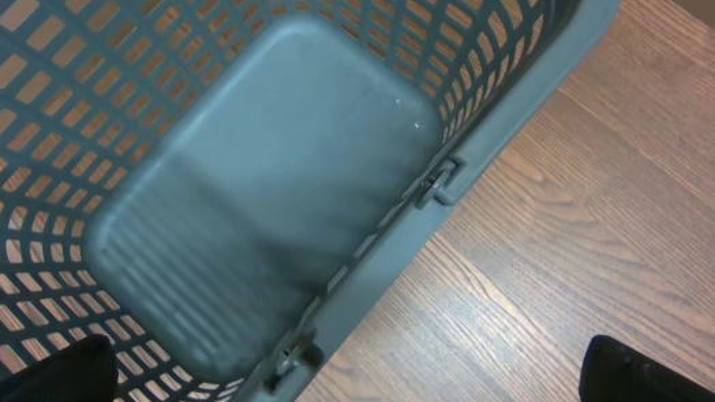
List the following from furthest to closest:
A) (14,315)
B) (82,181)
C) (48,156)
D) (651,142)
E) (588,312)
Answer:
(651,142) → (588,312) → (82,181) → (48,156) → (14,315)

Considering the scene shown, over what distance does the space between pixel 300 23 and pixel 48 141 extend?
0.899 ft

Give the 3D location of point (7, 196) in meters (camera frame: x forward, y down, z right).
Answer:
(0.346, -0.003, -0.285)

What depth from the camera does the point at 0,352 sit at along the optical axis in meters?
0.28

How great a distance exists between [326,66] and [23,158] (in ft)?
0.97

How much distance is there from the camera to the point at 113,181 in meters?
0.44

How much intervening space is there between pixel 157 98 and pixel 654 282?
0.53 meters

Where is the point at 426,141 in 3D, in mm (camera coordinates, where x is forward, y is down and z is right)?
(470, -63, 72)

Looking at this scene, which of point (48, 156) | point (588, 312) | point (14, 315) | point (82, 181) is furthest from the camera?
point (588, 312)

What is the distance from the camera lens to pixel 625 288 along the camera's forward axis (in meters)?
0.46

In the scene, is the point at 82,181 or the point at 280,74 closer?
the point at 82,181

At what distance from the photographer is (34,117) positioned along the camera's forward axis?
0.33 meters

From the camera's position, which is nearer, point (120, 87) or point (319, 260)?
point (120, 87)

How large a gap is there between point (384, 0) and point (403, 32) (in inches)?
1.30

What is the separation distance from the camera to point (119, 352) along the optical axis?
0.292 feet

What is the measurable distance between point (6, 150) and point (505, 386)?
19.05 inches

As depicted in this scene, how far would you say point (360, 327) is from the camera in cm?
45.4

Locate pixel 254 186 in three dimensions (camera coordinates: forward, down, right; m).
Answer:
(0.464, -0.016, -0.109)

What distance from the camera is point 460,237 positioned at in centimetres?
46.9

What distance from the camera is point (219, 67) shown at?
1.510 ft

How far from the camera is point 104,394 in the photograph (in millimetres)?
86

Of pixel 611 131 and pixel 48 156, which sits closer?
pixel 48 156

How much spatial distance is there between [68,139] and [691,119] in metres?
0.62
